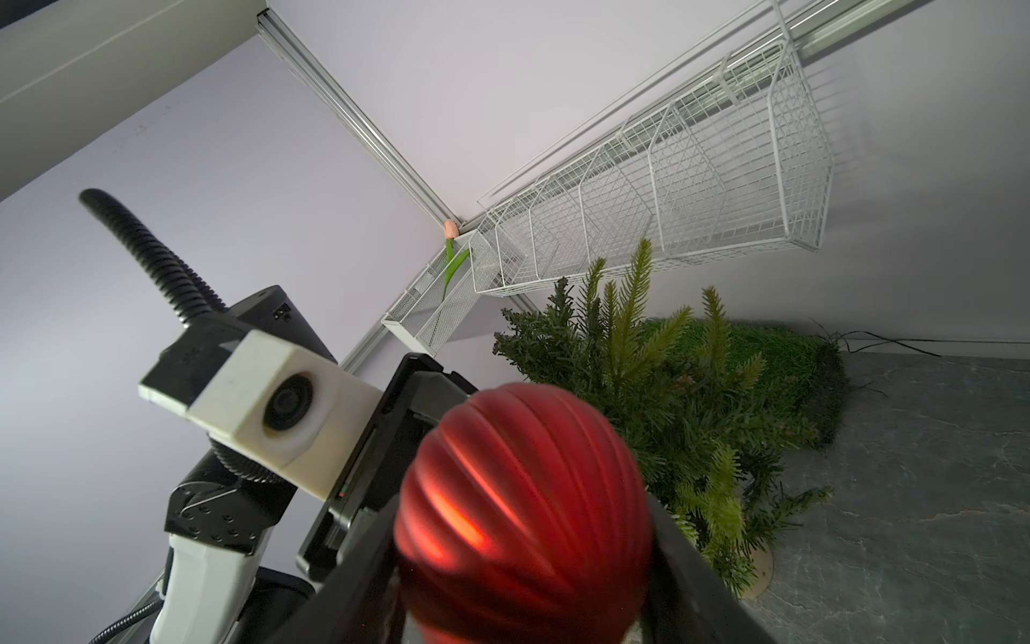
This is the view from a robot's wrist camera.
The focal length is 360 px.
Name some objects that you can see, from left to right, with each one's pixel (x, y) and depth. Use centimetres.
1. white wire basket: [428, 313], 85.2 cm
2. green artificial grass mat: [806, 376], 45.6 cm

